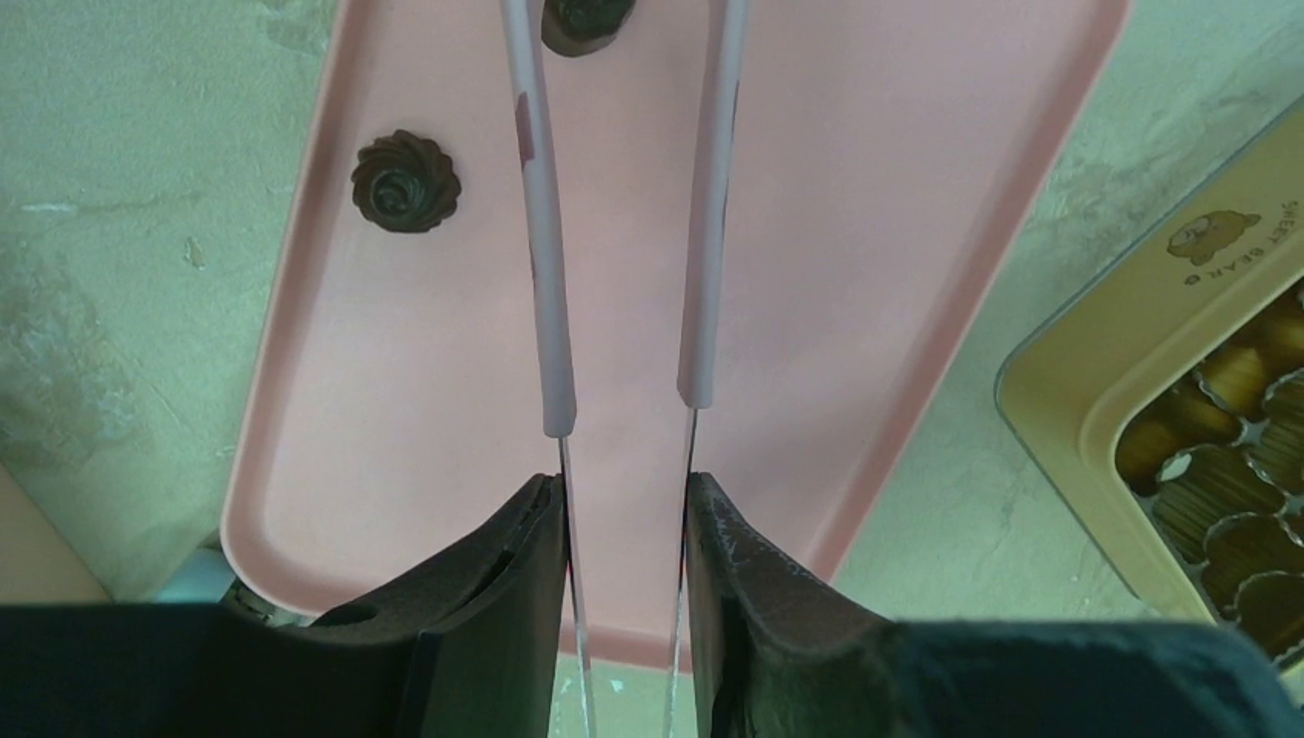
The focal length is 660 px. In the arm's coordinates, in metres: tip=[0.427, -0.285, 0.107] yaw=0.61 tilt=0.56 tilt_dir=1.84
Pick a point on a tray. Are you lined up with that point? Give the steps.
Tray: pixel (912, 99)
Spot straight below the gripper: (587, 373)
Gap right in the picture ≈ 0.109 m
Gap up in the picture ≈ 0.091 m
Picture right, in the arm's axes = (cos(yaw), sin(yaw)) = (cos(0.61), sin(0.61)) = (0.820, 0.573)
Picture up, in the arm's axes = (-sin(yaw), cos(yaw)) = (-0.573, 0.820)
Move = gap right × picture right + gap up × picture up = 0.109 × (0.820, 0.573) + 0.091 × (-0.573, 0.820) = (0.037, 0.137) m
Goal = tip + move = (0.427, -0.285) + (0.037, 0.137) = (0.464, -0.148) m
Distance to move = √(0.037² + 0.137²) = 0.142 m
Lined up (within 0.02 m)? 0.142 ≥ 0.02, so no
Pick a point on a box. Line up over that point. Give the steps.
Box: pixel (1152, 385)
Spot straight below the gripper: (587, 373)
Gap right in the picture ≈ 0.177 m
Gap up in the picture ≈ 0.003 m
Picture right, in the arm's axes = (cos(yaw), sin(yaw)) = (cos(0.61), sin(0.61)) = (0.820, 0.573)
Picture up, in the arm's axes = (-sin(yaw), cos(yaw)) = (-0.573, 0.820)
Move = gap right × picture right + gap up × picture up = 0.177 × (0.820, 0.573) + 0.003 × (-0.573, 0.820) = (0.143, 0.104) m
Goal = tip + move = (0.427, -0.285) + (0.143, 0.104) = (0.570, -0.181) m
Distance to move = √(0.143² + 0.104²) = 0.177 m
Already lined up (within 0.02 m)? 0.177 ≥ 0.02, so no
